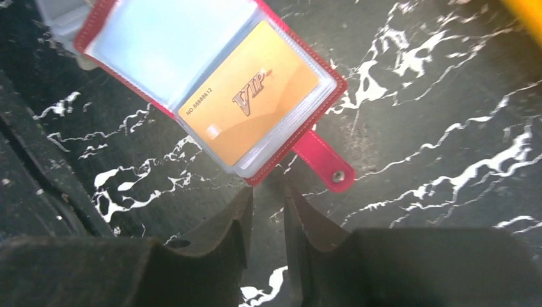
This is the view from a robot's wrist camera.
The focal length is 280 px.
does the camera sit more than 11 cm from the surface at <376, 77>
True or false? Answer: True
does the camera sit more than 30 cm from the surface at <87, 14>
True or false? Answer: False
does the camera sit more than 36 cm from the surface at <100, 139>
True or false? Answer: False
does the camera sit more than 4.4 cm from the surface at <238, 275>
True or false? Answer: True
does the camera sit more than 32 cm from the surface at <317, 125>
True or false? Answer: False
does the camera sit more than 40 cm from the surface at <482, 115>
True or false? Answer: False
